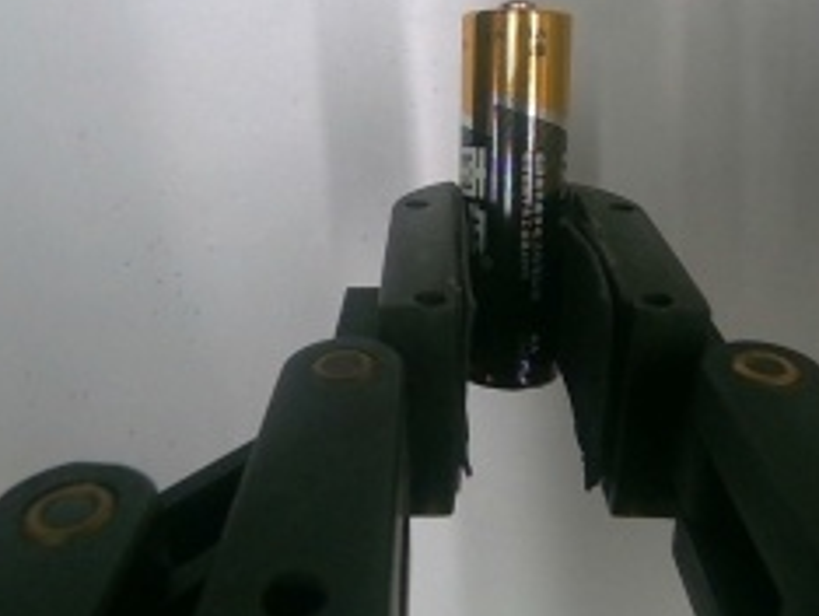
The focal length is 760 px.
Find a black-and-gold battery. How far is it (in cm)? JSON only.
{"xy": [516, 36], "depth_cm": 8.0}
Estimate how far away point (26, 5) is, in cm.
13.4
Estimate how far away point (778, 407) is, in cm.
6.5
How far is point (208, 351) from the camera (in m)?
0.150
